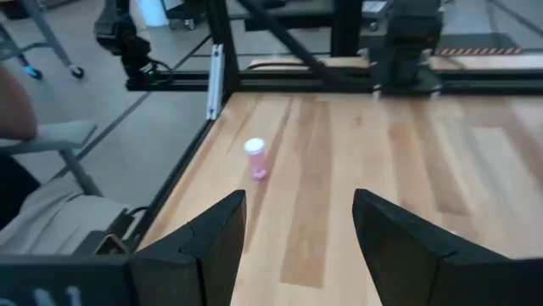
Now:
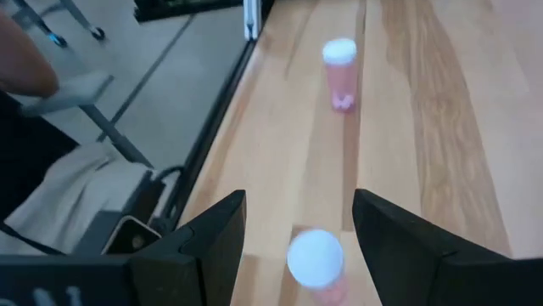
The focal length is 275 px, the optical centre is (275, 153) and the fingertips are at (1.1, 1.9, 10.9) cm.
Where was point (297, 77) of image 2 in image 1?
[236, 153]
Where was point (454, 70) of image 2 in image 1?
[328, 161]
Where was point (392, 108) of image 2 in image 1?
[288, 180]
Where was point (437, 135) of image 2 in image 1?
[307, 200]
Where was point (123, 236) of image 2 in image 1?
[104, 248]
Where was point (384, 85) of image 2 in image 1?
[287, 165]
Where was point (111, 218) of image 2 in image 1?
[97, 236]
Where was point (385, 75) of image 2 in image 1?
[289, 158]
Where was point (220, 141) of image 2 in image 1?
[177, 191]
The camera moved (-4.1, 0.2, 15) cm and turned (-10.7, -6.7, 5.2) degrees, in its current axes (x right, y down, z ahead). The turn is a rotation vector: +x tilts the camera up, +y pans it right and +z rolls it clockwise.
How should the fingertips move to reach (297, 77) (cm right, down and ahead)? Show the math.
Same point in image 1: (236, 153)
Lens distortion: small
With the camera's turn undone = (236, 153) rotated by (10.7, 6.7, -5.2) degrees = (266, 103)
Disparity in x = 266 - 297 = -31 px
Pixels from centre = 266 - 275 = -9 px
Depth = (focal length * move right - pixels from centre * move ahead) / disparity = (275 * (-4.1) - (-9) * 15) / (-31) = (-1127.5 - (-135)) / (-31) = -992.5 / (-31) = 32.0 cm
Right of the camera = (x - centre x) * depth / focal length = (297 - 275) * 32.0 / 275 = 2.6 cm
Down from the camera = (y - centre y) * depth / focal length = (77 - 153) * 32.0 / 275 = -8.8 cm
From the fingertips = (right, down, depth) - fingertips = (2.6, -8.8, 32.0) - (1.1, 1.9, 10.9) = (1.5, -10.7, 21.1) cm
Between the fingers? no
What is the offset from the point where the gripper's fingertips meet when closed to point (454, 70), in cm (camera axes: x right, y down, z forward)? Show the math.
Same point in image 1: (328, 161)
Lens distortion: small
With the camera's turn undone = (328, 161) rotated by (10.7, 6.7, -5.2) degrees = (361, 102)
Disparity in x = 361 - 454 = -93 px
Pixels from centre = 361 - 275 = 86 px
Depth = (focal length * move right - pixels from centre * move ahead) / disparity = (275 * (-4.1) - 86 * 15) / (-93) = (-1127.5 - 1290) / (-93) = -2417.5 / (-93) = 26.0 cm
Right of the camera ~ 17.1 cm
Down from the camera ~ -7.9 cm
From the fingertips = (right, down, depth) - fingertips = (17.1, -7.9, 26.0) - (1.1, 1.9, 10.9) = (16.0, -9.8, 15.1) cm
Between the fingers? no
